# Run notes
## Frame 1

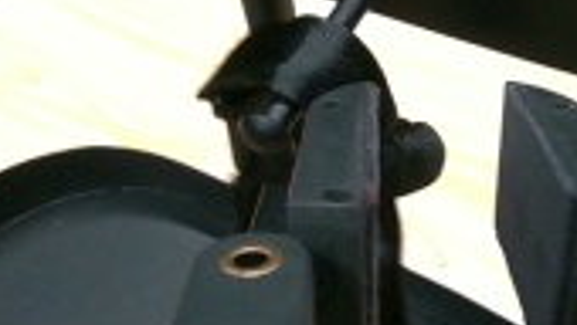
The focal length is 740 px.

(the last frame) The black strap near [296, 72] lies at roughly 3.8 inches from the camera.
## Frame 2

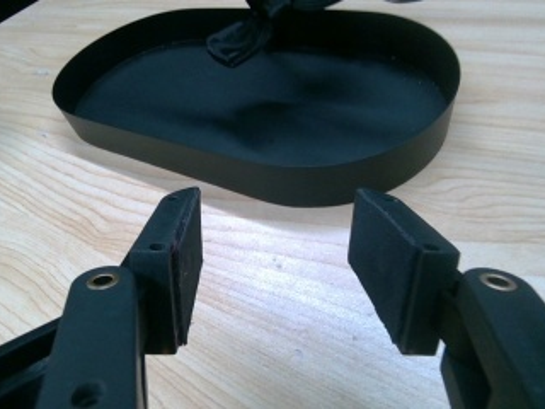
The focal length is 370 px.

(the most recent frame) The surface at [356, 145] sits 8.5 inches from the camera.
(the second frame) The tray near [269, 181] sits 7.3 inches from the camera.
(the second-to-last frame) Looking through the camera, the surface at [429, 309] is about 10.4 inches away.
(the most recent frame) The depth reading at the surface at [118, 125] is 10.9 inches.
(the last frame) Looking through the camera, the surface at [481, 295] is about 2.6 inches away.
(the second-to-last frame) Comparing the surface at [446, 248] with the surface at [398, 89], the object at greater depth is the surface at [398, 89].
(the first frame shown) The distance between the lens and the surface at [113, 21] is 16.3 inches.
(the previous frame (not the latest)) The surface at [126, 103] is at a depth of 14.8 inches.
